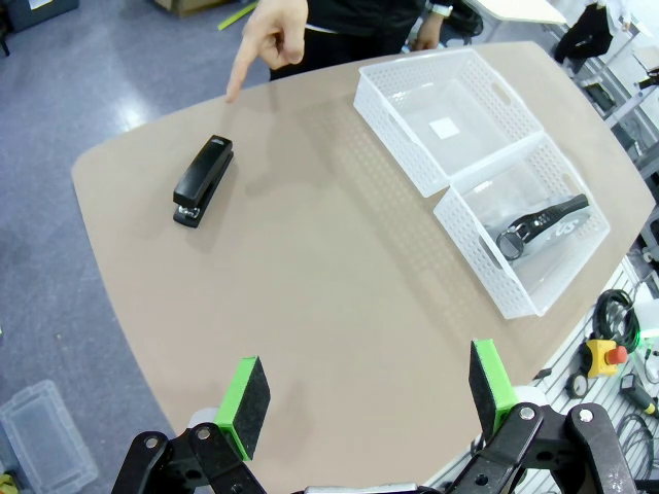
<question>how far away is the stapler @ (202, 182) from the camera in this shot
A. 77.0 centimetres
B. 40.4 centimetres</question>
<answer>B</answer>
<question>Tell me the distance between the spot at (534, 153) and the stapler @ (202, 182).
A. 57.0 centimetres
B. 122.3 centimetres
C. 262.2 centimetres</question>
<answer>A</answer>
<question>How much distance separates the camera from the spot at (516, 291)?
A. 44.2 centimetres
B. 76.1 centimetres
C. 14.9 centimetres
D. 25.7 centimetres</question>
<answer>A</answer>
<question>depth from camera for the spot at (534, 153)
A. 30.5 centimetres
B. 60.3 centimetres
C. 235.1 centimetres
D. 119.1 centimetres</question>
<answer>B</answer>
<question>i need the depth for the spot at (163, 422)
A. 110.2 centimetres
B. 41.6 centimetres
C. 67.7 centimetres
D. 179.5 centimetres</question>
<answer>A</answer>
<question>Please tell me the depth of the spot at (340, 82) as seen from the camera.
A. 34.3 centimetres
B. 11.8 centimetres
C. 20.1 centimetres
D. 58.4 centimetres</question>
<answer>D</answer>
